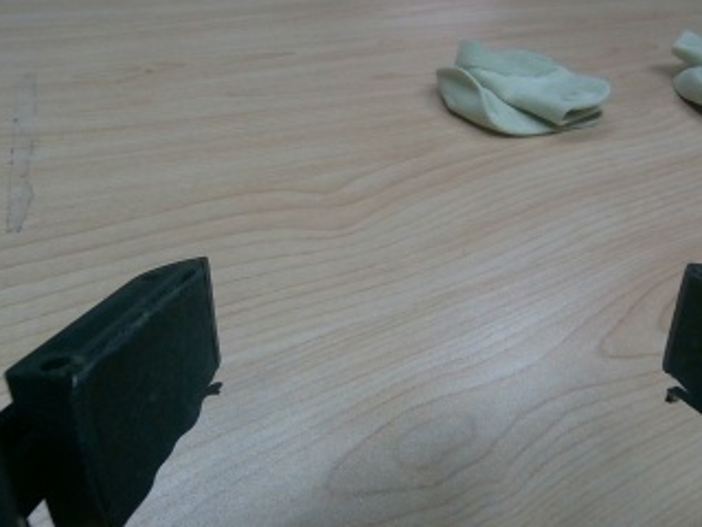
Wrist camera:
Depth reading at pixel (569, 146)? [cm] Round it. Answer in JSON.
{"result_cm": 25}
Depth reading at pixel (242, 282)? [cm] Round it. Answer in JSON.
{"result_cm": 17}
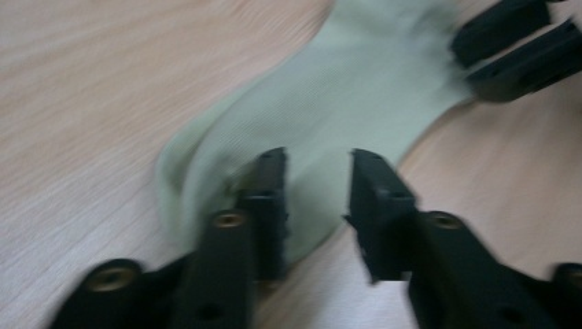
Depth reading at pixel (238, 81)? [cm] Round it. Answer in JSON.
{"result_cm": 15}
Depth reading at pixel (105, 70)? [cm] Round it. Answer in JSON.
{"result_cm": 14}
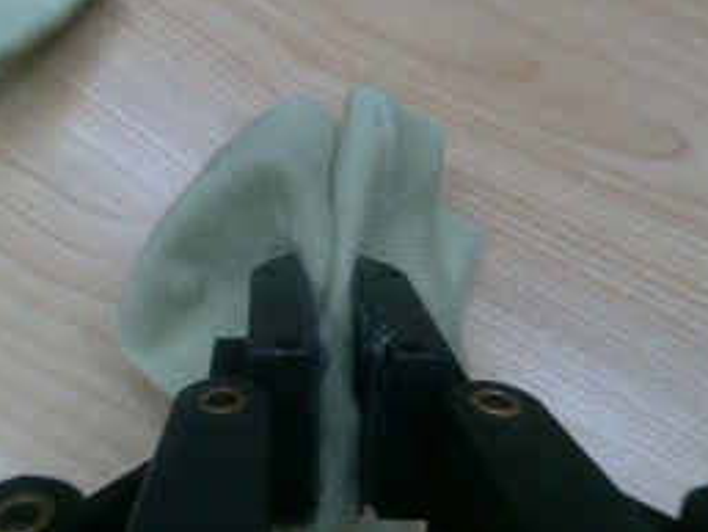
Depth reading at pixel (447, 59)? [cm] Round it. Answer in JSON.
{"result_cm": 17}
Depth reading at pixel (243, 260)? [cm] Round it. Answer in JSON.
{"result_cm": 12}
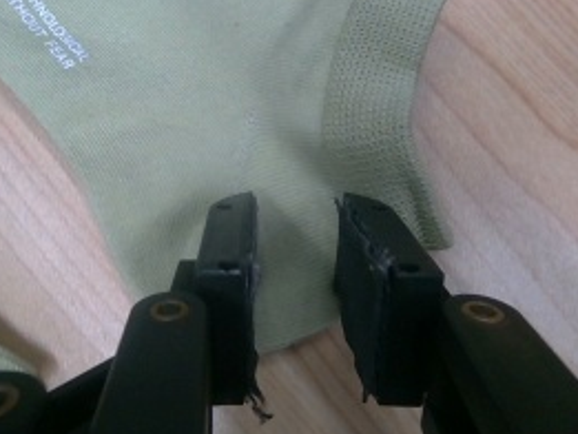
Depth reading at pixel (548, 149)? [cm] Round it. Answer in JSON.
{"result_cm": 12}
Depth reading at pixel (541, 100)? [cm] Round it. Answer in JSON.
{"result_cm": 12}
